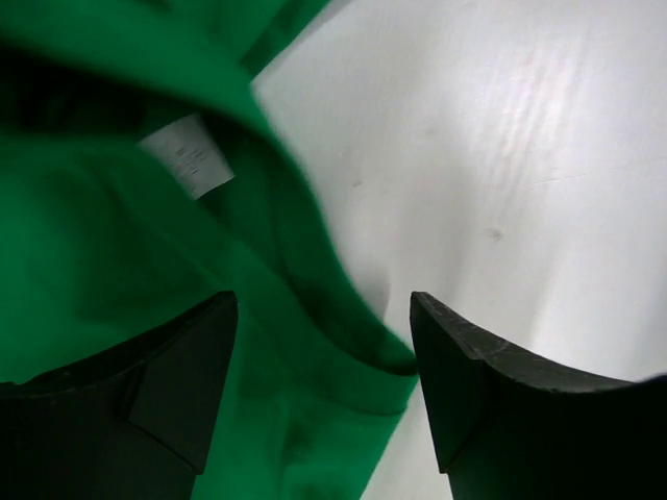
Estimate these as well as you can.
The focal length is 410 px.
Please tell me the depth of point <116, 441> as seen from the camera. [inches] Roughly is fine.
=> 3 inches.
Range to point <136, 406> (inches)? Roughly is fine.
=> The camera is 3 inches from point <136, 406>.
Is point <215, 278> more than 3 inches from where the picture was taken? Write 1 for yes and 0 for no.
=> 1
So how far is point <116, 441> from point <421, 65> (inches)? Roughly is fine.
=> They're about 6 inches apart.
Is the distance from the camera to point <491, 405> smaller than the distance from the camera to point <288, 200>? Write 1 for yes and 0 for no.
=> 1
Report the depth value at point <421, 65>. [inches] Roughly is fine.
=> 6 inches.
